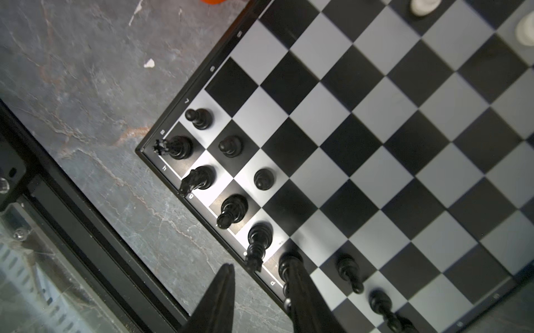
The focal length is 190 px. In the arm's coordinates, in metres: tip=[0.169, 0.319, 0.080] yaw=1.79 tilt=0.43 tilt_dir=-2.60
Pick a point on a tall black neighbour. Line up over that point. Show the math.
Tall black neighbour: at (259, 242)
Going straight down, the gripper lands at: (267, 233)
Gap right in the image ≈ -0.006 m
Gap up in the image ≈ -0.002 m
Image right, in the arm's axes = (cos(yaw), sin(yaw)) = (cos(1.79), sin(1.79)) = (-0.217, 0.976)
Image up, in the arm's axes = (-sin(yaw), cos(yaw)) = (-0.976, -0.217)
Move = gap right × image right + gap up × image up = -0.006 × (-0.217, 0.976) + (-0.002) × (-0.976, -0.217) = (0.003, -0.005) m
Goal = tip + move = (0.169, 0.319) + (0.003, -0.005) = (0.172, 0.314) m
Length of the move = √(0.003² + (-0.005)²) = 0.006 m
Lined up before the move (within 0.02 m)? 0.006 < 0.02, so yes
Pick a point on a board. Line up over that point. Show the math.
Board: at (375, 144)
Going straight down, the gripper lands at: (267, 233)
Gap right in the image ≈ 0.078 m
Gap up in the image ≈ 0.060 m
Image right, in the arm's axes = (cos(yaw), sin(yaw)) = (cos(1.79), sin(1.79)) = (-0.217, 0.976)
Image up, in the arm's axes = (-sin(yaw), cos(yaw)) = (-0.976, -0.217)
Move = gap right × image right + gap up × image up = 0.078 × (-0.217, 0.976) + 0.060 × (-0.976, -0.217) = (-0.075, 0.063) m
Goal = tip + move = (0.169, 0.319) + (-0.075, 0.063) = (0.094, 0.382) m
Length of the move = √((-0.075)² + 0.063²) = 0.098 m
Lined up before the move (within 0.02 m)? 0.098 ≥ 0.02, so no
